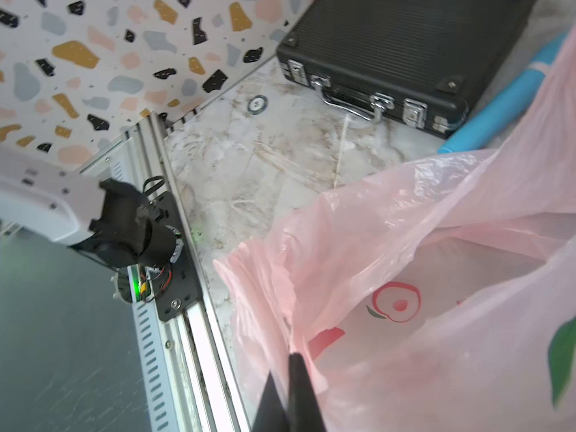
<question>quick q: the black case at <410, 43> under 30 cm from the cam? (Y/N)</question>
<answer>N</answer>
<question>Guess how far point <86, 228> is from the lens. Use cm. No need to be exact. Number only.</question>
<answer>29</answer>
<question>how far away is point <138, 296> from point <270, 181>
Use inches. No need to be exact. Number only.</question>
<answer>11</answer>
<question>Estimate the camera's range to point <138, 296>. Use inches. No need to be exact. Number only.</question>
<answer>17</answer>
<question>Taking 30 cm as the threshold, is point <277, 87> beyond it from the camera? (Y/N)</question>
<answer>Y</answer>
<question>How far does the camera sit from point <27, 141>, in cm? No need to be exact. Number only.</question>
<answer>53</answer>
